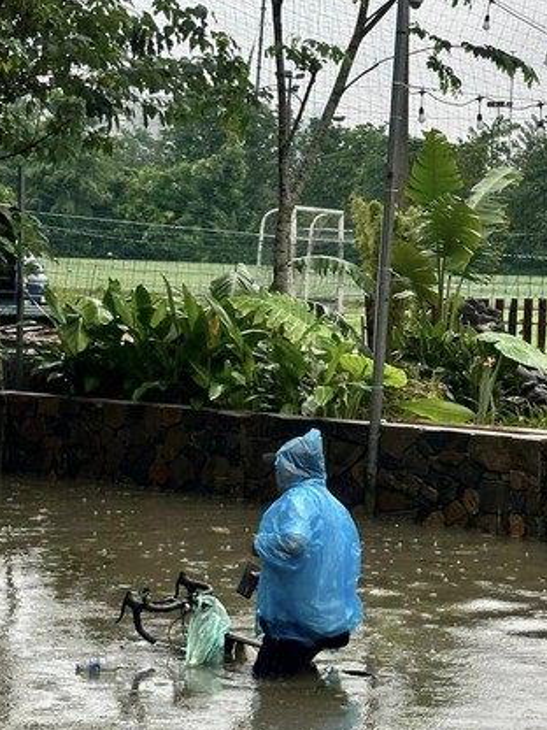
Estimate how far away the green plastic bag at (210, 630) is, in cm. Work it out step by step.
Edge pixels: (212, 593), (198, 668)
True span ≈ 32.0 cm
Span in pixels = √((212 − 198)² + (668 − 593)²) = 76 px
Focal length ≈ 1720 px
Distance from the camera = focal length × true span / span in pixels = 1720 × 32.0 / 76 = 724.2 cm
